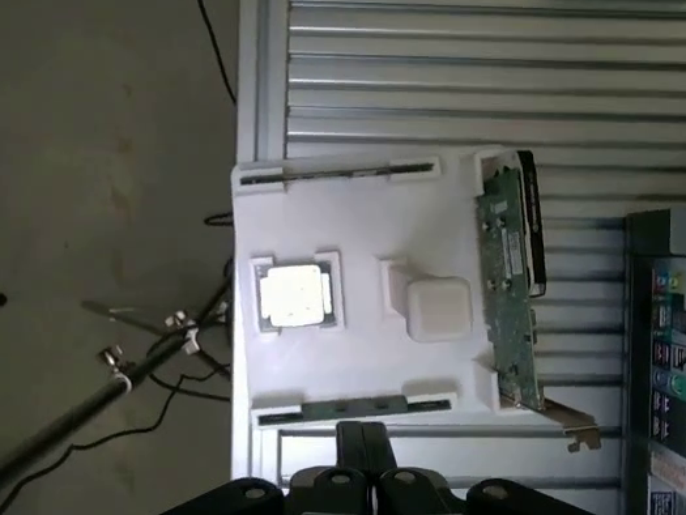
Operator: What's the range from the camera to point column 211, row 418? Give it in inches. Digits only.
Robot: 49
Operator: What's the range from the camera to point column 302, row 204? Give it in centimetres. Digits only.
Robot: 38
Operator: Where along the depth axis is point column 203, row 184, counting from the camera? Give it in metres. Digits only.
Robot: 1.23
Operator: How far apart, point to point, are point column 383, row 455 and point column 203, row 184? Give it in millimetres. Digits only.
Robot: 1174
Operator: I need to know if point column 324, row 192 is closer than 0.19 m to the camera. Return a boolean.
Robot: False
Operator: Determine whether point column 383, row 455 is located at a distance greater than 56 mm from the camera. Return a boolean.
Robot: True
